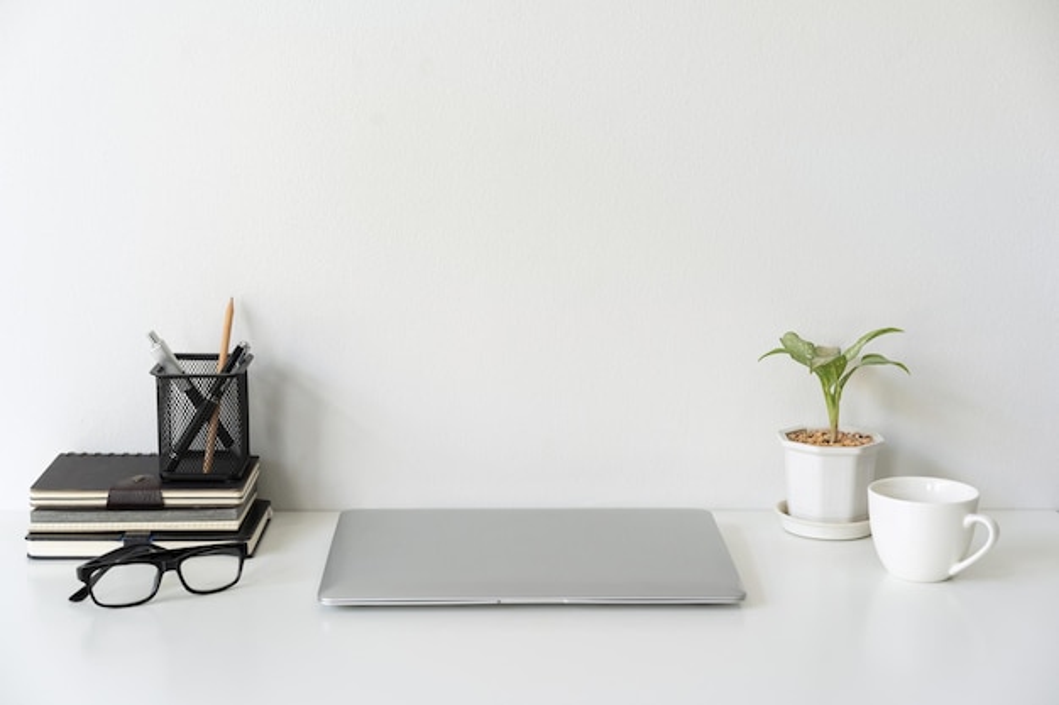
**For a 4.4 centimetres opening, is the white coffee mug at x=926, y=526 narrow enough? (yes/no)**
No.

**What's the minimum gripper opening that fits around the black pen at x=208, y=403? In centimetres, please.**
1.1 centimetres.

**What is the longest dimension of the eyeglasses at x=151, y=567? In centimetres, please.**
14.2 centimetres.

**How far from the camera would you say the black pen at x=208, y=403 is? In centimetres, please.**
153.8 centimetres.

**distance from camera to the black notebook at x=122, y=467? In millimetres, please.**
1576 millimetres.

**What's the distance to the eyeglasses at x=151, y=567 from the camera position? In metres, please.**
1.498 metres.

